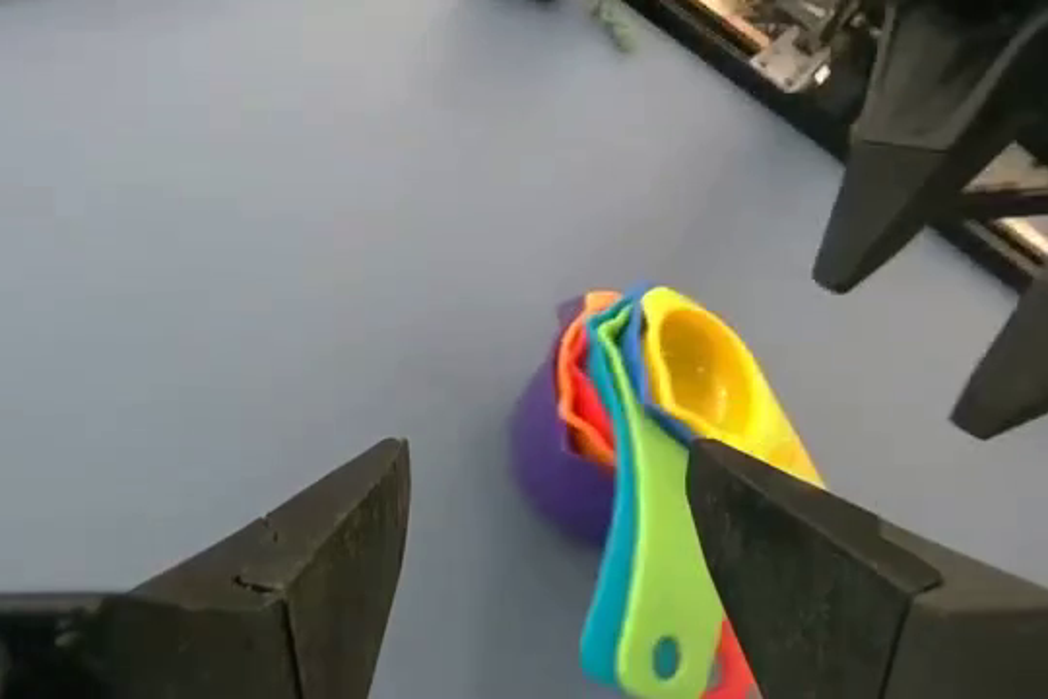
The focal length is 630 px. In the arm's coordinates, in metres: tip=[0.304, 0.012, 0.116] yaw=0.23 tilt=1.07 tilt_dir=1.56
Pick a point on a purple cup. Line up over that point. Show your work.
Purple cup: pixel (563, 478)
Going straight down, the gripper lands at: (375, 642)
Error right in the image ≈ 0.056 m
Error up in the image ≈ 0.055 m
Image right, in the arm's axes = (cos(yaw), sin(yaw)) = (cos(0.23), sin(0.23)) = (0.974, 0.228)
Image up, in the arm's axes = (-sin(yaw), cos(yaw)) = (-0.228, 0.974)
Move = error right * image right + error up * image up = 0.056 * (0.974, 0.228) + 0.055 * (-0.228, 0.974) = (0.042, 0.066) m
Goal = tip + move = (0.304, 0.012) + (0.042, 0.066) = (0.346, 0.078) m
Length of the move = sqrt(0.042^2 + 0.066^2) = 0.078 m
Lined up to begin with (within 0.02 m)? 0.078 >= 0.02, so no
